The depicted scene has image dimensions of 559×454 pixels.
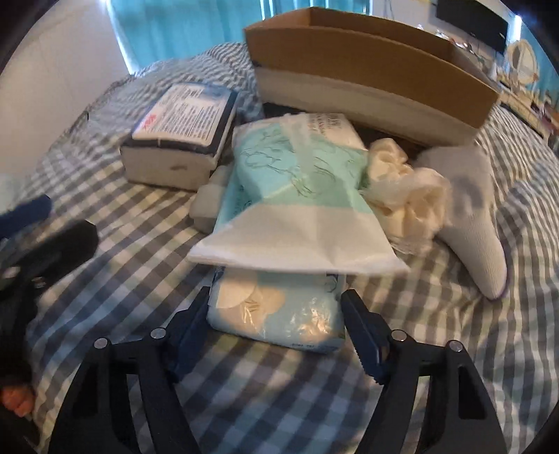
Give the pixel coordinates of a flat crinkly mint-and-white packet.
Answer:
(297, 196)

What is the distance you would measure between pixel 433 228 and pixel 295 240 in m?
0.090

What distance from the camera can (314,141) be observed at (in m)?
0.118

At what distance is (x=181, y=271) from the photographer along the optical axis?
131 millimetres

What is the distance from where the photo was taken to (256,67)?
15.0cm

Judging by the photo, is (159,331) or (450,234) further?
(450,234)

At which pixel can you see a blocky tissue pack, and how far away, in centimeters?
[182, 140], 13.6 centimeters

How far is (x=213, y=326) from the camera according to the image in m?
0.099

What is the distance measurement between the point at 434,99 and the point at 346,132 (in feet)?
0.273

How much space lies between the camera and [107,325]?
89 millimetres

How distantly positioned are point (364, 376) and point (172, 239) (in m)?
0.154

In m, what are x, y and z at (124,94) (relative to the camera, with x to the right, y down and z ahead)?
(-0.273, -0.247, 0.243)

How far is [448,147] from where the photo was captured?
0.126 metres

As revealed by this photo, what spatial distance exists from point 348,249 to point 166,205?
14.2 cm

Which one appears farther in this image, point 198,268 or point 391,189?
point 198,268

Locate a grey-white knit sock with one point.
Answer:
(475, 231)

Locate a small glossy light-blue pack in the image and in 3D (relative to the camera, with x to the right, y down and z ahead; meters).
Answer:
(280,314), at (0.000, 0.039, 0.101)

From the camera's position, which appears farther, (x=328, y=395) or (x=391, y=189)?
(x=391, y=189)

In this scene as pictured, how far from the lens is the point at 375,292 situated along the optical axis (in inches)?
4.95

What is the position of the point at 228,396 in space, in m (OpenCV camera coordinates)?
(-0.026, 0.083, 0.086)

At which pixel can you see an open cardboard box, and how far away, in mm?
[367,59], 108 mm

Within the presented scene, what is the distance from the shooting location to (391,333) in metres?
0.071
